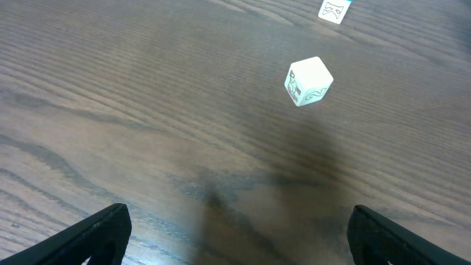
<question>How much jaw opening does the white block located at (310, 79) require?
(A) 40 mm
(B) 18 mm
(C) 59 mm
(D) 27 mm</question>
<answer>A</answer>
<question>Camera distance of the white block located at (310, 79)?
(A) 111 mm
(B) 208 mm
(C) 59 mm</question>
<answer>B</answer>
